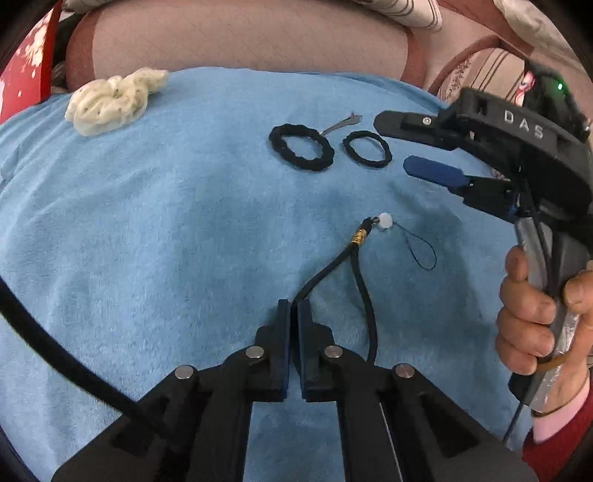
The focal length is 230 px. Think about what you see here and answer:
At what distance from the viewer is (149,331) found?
0.093 metres

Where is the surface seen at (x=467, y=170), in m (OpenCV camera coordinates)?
(0.262, -0.117, 0.257)

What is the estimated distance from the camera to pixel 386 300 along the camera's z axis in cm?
13.6

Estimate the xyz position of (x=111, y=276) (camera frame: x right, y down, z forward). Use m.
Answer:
(-0.104, 0.016, 0.097)

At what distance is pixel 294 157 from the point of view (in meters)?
0.165

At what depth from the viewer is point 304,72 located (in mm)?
318

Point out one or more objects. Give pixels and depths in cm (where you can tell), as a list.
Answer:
- small white bead (385, 221): 16.6 cm
- blue towel cloth (167, 230): 11.7 cm
- black cord lanyard (356, 267)

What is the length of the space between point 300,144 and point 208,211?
102 millimetres

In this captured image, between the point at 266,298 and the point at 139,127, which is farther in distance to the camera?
the point at 139,127

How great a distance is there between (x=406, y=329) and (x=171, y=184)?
18.2cm

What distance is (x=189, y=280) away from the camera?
110mm

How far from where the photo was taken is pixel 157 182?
130mm

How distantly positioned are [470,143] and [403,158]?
5.63 inches

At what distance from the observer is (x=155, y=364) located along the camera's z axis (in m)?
0.087

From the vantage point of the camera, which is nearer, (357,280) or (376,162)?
(357,280)

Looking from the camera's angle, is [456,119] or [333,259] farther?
[333,259]

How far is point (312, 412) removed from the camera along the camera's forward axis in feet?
0.313

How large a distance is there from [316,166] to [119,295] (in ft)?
0.531
